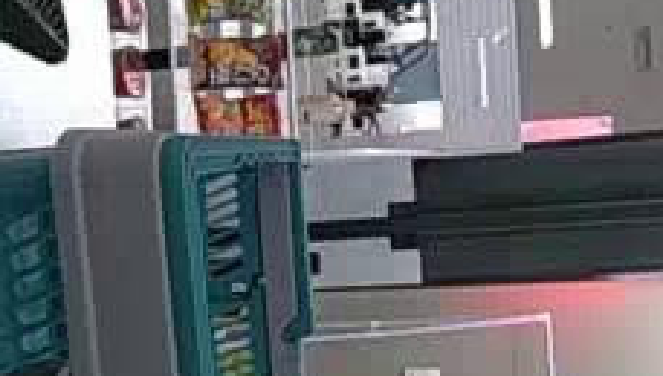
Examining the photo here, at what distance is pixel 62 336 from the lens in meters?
0.276

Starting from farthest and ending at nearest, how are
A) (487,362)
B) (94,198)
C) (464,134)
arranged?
(487,362)
(464,134)
(94,198)

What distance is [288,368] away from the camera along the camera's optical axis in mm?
562

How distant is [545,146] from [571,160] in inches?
3.35

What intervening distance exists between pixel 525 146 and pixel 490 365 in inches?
37.26

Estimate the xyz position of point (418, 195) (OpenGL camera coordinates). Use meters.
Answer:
(0.210, -0.019, -1.535)

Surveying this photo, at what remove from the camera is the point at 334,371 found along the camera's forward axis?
229.5cm

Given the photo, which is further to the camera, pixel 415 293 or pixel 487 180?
pixel 415 293

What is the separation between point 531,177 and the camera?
1517 mm

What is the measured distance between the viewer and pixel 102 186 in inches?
10.15

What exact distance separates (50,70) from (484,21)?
127.5 centimetres

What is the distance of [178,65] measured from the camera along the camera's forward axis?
1.527m

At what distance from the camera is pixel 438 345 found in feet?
7.365

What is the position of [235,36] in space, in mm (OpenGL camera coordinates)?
(-246, 389, -1615)

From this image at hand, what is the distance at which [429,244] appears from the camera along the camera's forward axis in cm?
153.4

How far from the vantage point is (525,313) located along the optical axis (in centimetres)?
220.2

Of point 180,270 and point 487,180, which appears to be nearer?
point 180,270

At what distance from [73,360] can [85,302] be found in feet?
0.086

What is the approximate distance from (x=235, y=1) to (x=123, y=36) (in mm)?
311

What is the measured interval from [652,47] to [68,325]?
4155 millimetres

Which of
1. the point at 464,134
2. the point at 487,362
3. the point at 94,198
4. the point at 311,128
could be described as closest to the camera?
the point at 94,198

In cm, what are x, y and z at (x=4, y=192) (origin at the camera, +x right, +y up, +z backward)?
(-14.3, -0.2, -26.9)

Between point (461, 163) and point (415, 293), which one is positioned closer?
point (461, 163)
